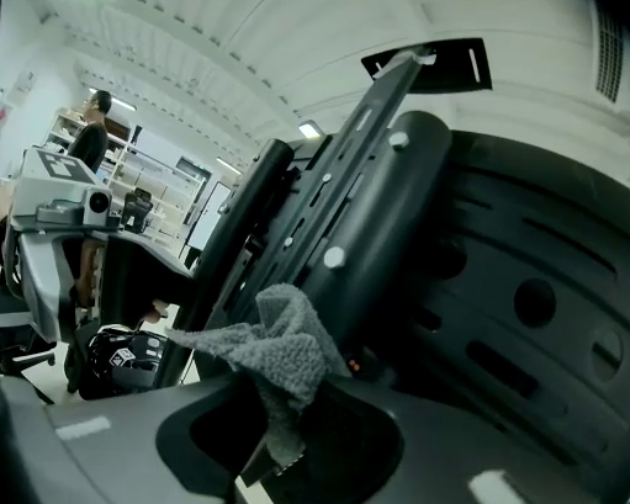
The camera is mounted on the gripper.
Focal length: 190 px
Estimate the distance between the camera and the surface at 217,123. Roughly is fine. -> 2.73 m
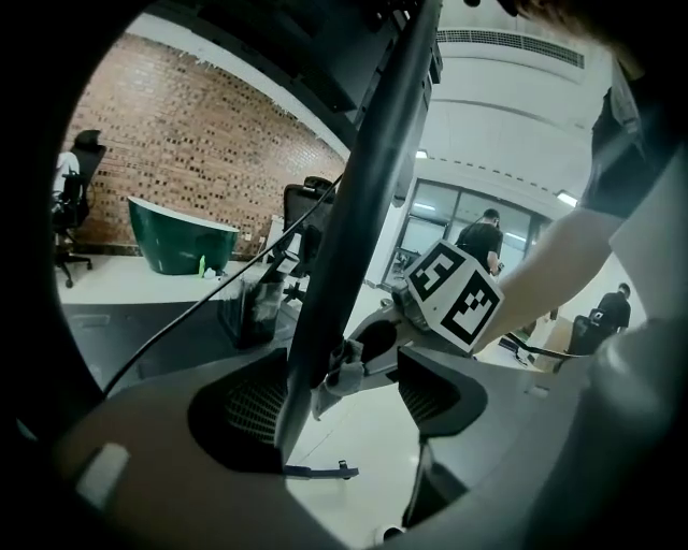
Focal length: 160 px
Estimate the distance between the camera and the surface at 467,218. Roughly is fine. -> 2.78 m
